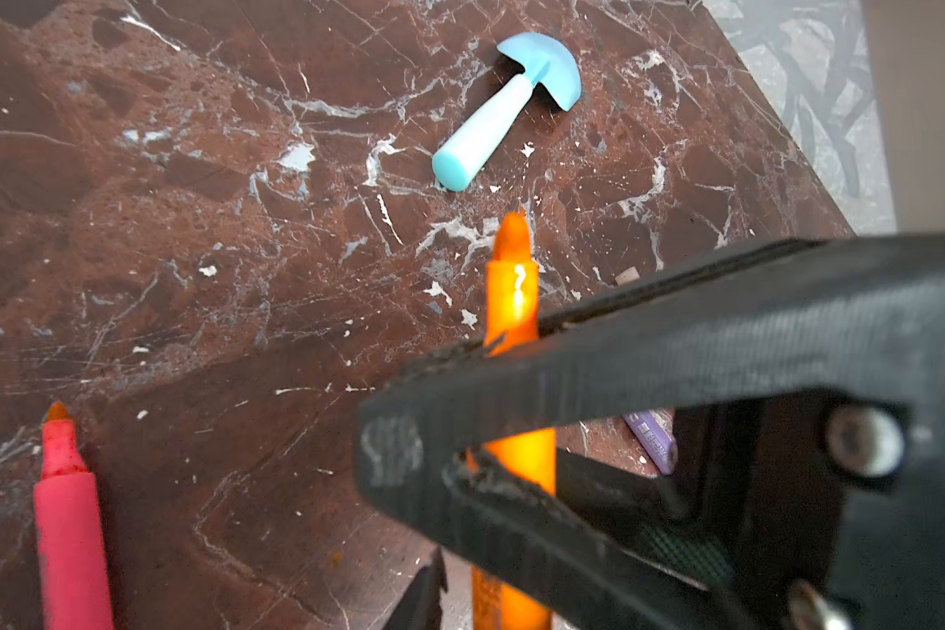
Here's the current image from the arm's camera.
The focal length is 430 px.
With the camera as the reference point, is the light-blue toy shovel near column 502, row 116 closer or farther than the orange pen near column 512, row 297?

farther

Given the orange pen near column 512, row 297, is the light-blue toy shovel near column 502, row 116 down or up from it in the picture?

up

